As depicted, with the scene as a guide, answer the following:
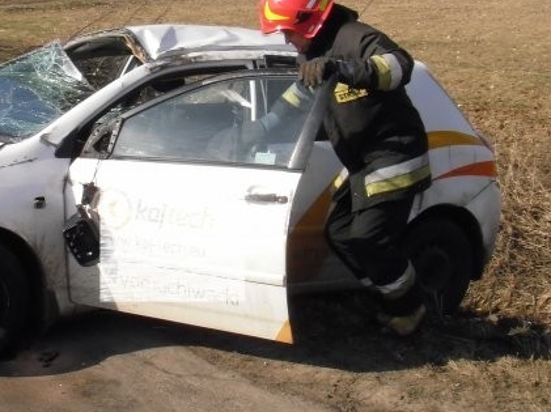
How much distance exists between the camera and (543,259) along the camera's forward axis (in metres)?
6.24

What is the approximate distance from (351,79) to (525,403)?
157cm

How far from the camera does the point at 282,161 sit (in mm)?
4604

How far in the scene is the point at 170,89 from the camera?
5006 mm

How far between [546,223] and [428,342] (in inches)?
82.0

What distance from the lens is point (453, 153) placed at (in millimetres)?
5273

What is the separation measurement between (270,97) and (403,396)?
63.2 inches

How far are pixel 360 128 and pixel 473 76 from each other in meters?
13.2

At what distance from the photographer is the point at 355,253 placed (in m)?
4.54

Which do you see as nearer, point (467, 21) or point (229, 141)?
point (229, 141)

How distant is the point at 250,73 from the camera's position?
4981 millimetres

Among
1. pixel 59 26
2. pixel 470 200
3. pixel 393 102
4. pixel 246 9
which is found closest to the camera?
pixel 393 102

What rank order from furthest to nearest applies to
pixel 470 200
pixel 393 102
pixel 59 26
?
pixel 59 26 → pixel 470 200 → pixel 393 102

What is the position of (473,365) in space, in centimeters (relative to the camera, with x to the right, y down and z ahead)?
(91, 73, 469)

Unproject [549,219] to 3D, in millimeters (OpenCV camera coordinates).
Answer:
(1825, 82, 6817)

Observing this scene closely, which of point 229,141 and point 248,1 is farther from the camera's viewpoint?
point 248,1

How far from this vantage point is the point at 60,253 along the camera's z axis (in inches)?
181

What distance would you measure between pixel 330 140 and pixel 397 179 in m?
0.36

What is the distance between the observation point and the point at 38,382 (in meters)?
4.35

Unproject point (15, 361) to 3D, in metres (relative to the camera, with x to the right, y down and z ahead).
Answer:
(-1.22, 0.73, 4.55)

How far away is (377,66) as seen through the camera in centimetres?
418

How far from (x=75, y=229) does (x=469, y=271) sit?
7.06ft

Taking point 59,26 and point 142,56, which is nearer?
point 142,56
